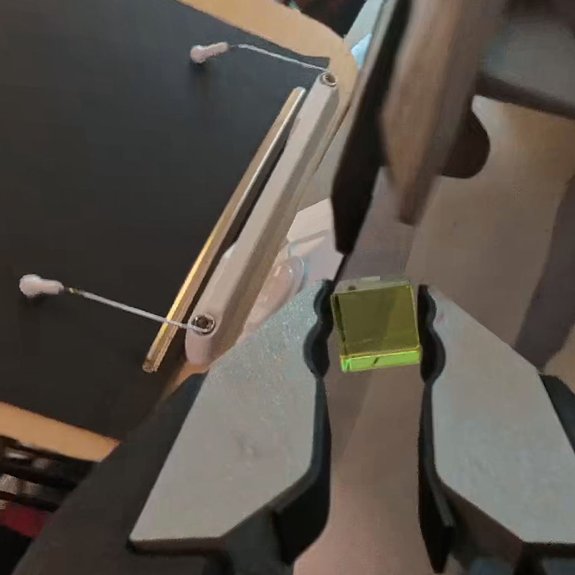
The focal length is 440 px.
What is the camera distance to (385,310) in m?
0.13

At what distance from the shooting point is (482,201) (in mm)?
258

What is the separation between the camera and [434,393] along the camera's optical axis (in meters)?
0.08

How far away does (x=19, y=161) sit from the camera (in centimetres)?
29.3

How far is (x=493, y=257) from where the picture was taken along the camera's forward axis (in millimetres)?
224

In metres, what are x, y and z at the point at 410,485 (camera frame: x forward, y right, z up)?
(0.189, 0.058, -0.091)

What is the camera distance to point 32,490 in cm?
272.6

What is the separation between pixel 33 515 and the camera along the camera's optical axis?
2.66m

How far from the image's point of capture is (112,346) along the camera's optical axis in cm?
24.9

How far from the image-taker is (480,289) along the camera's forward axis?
22.0 centimetres
